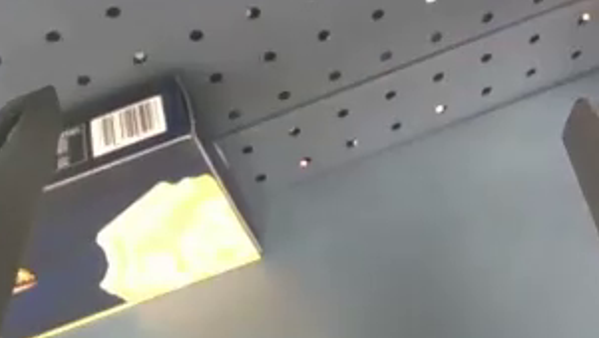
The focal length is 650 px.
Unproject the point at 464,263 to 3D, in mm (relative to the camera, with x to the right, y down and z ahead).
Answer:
(75, 43, 304)

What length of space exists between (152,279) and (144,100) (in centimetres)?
9.5

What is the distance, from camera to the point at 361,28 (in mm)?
290

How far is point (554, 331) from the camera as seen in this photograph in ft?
0.909

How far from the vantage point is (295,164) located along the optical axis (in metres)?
0.342

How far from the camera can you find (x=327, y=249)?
1.061 feet

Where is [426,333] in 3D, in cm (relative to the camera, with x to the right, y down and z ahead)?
(5.5, 7.1, 28.8)

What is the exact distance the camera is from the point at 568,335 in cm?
27.5

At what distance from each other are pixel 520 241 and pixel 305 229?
10.2 cm

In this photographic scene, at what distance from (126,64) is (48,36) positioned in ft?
0.110

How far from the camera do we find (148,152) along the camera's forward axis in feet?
0.826

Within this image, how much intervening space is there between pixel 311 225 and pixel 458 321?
8.6 cm

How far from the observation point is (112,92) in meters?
0.277

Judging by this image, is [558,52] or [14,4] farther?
[558,52]

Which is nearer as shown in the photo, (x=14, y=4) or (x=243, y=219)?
(x=14, y=4)

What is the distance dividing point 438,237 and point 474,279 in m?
0.027

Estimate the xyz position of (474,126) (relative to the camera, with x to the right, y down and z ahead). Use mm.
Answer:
(92, -23, 350)

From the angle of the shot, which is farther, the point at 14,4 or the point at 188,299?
the point at 188,299

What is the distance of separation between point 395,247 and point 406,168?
47 mm

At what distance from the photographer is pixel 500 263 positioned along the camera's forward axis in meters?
0.300

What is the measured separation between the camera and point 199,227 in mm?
296
